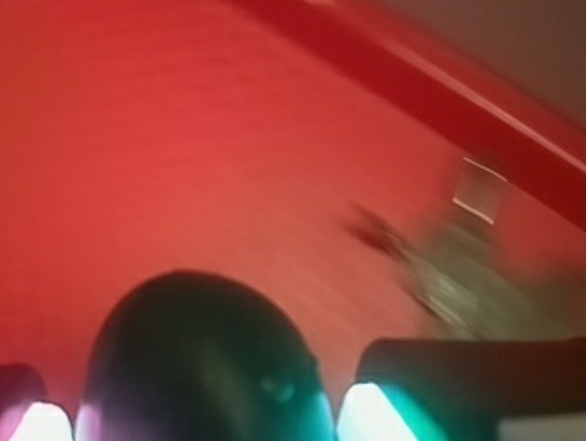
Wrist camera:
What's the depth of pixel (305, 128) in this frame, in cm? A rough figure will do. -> 20 cm.
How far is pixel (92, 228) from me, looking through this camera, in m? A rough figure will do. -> 0.19 m.
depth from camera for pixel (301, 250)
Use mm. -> 192 mm.
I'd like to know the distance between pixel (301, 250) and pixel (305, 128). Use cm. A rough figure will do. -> 4 cm.
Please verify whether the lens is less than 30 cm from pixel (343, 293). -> Yes.
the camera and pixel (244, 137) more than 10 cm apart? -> Yes.
